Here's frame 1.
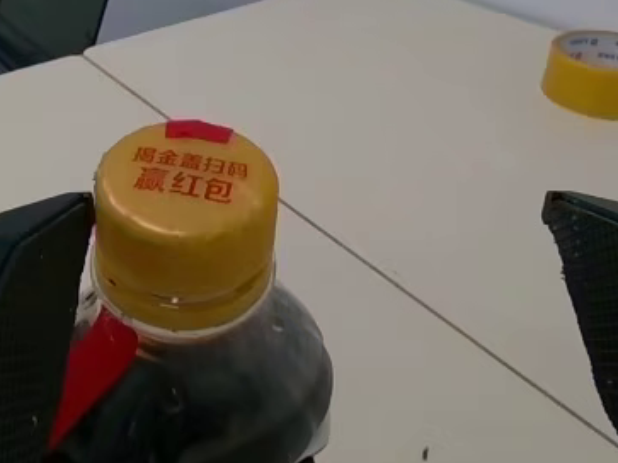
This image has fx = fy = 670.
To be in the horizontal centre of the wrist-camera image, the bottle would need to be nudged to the right.
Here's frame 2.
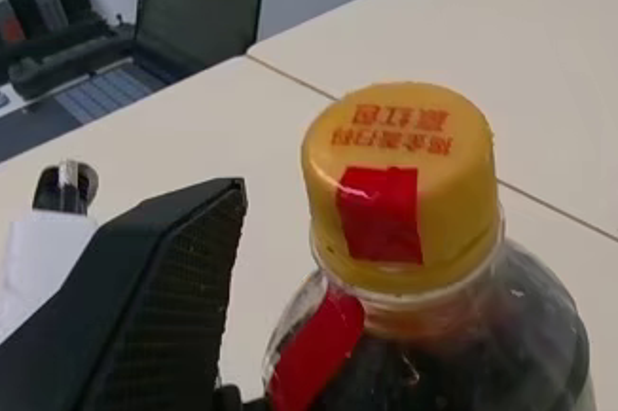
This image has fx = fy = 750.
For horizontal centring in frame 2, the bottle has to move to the left.
